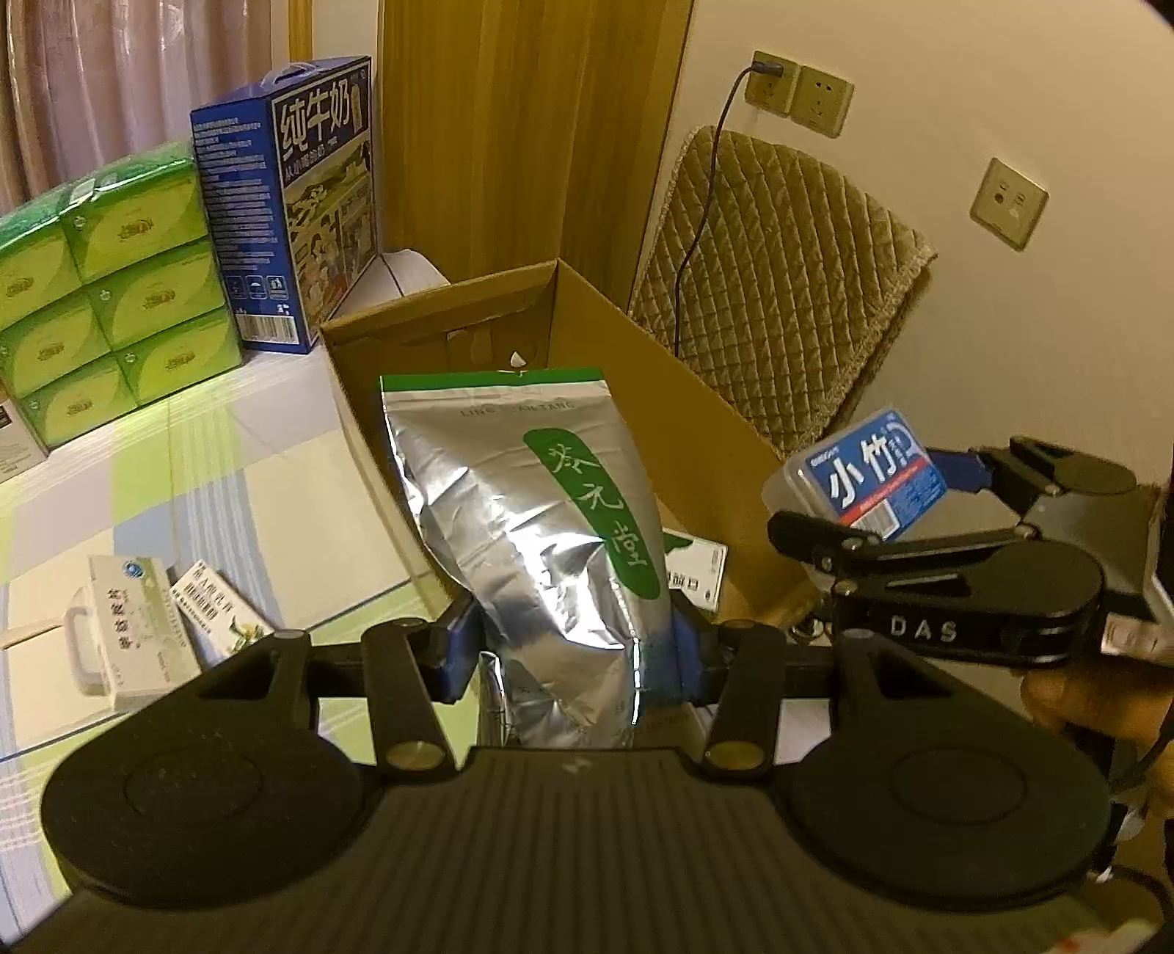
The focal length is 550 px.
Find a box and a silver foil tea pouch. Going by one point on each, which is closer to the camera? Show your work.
Box: at (169, 289), depth ≈ 38.4 cm
Silver foil tea pouch: at (532, 501), depth ≈ 13.5 cm
Comparison: 13.5 < 38.4
Answer: silver foil tea pouch
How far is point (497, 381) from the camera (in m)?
0.16
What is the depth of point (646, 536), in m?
0.14
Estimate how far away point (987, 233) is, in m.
0.49
